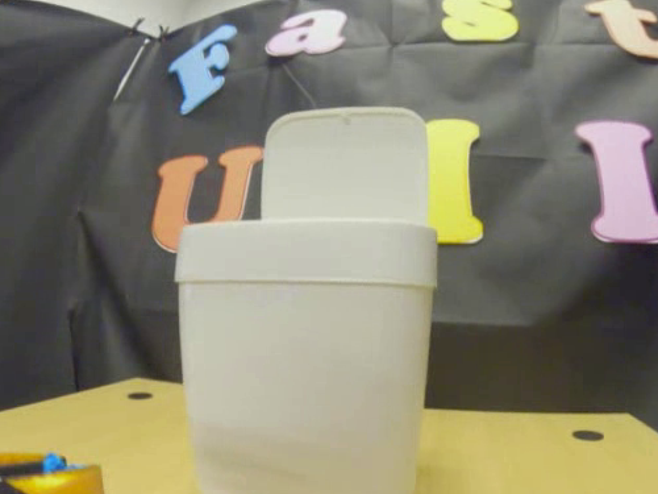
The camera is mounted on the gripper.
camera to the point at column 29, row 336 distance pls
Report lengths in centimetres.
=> 90.6 centimetres
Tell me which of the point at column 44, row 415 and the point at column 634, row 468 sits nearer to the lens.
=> the point at column 634, row 468
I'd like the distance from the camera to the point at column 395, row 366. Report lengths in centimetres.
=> 26.5 centimetres
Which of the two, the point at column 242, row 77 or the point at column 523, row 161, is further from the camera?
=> the point at column 242, row 77
